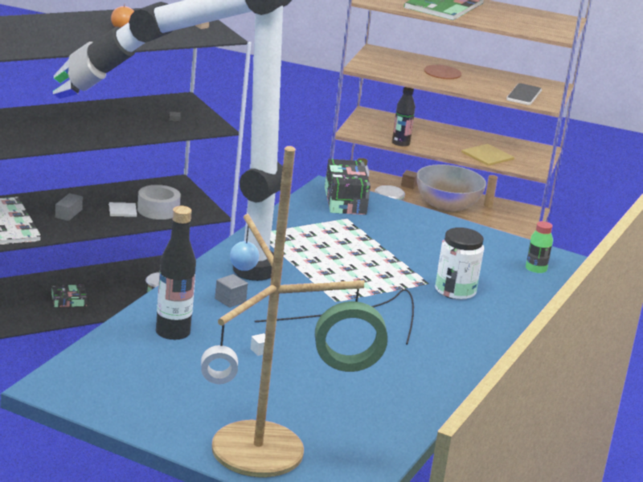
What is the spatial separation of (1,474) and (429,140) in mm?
1584

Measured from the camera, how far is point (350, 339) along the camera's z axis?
8.691 feet

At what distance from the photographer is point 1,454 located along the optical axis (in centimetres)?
333.6

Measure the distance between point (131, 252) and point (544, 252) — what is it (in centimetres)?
164.3

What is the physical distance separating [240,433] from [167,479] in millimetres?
1043

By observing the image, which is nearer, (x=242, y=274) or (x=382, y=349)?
(x=382, y=349)

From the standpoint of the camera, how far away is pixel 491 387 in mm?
2129

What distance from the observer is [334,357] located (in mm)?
2216

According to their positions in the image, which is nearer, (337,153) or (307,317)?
(307,317)

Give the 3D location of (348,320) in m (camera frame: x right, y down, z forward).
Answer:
(0.048, 0.143, 2.708)

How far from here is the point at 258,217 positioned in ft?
9.07

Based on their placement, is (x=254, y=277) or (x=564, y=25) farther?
(x=564, y=25)

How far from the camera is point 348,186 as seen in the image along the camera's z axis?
3090 millimetres

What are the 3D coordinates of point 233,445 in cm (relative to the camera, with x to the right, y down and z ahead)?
(-13.3, 30.9, 229.0)

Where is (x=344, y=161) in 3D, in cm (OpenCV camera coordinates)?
(4.8, -16.8, 319.5)

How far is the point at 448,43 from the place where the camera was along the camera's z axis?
566.0 cm

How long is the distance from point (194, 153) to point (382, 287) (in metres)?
2.21

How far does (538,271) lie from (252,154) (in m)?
0.64

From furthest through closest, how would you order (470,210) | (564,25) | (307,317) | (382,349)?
1. (470,210)
2. (564,25)
3. (307,317)
4. (382,349)

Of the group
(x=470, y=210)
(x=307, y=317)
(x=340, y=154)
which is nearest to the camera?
(x=307, y=317)

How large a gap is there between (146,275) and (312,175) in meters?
0.93

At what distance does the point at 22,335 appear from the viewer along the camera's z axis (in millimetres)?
3800

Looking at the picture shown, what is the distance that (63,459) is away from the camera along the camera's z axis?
131.59 inches
